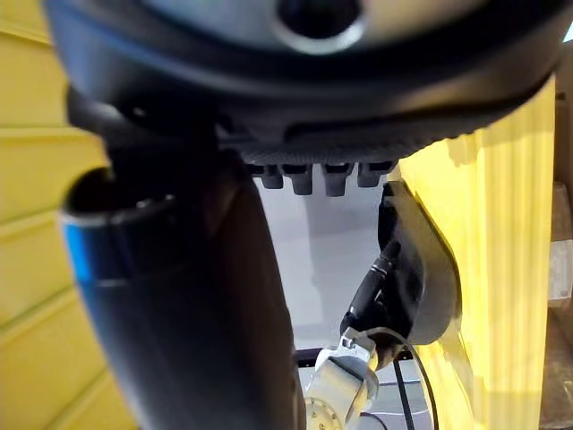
The range from the camera to point (388, 246) is 35.8 centimetres.
Of point (336, 185) and point (428, 222), the one with the larger depth is point (428, 222).
The depth of point (369, 88) is 5.4 centimetres.
Point (456, 282) has a depth from the camera of 26.0 centimetres.
The Euclidean distance from point (388, 246) to point (369, 88) measures 32.9 centimetres.
distance from point (324, 133) to point (336, 185) is roughly 8.9 centimetres
The distance between the lens and point (235, 173) is 5.6 centimetres.
A string stretched from point (456, 282) to point (428, 222) would measure 7.0 centimetres.
